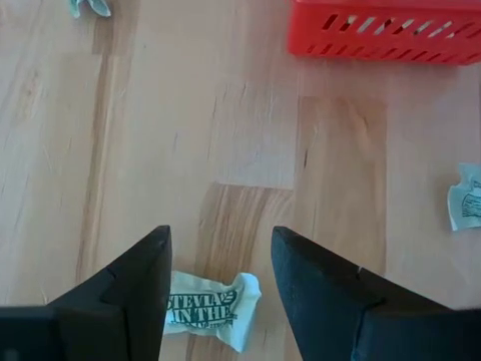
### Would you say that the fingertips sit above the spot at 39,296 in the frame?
yes

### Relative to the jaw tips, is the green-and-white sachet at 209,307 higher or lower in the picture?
lower

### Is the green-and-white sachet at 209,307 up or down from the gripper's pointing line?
down

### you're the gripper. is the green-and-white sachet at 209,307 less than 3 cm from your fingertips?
no

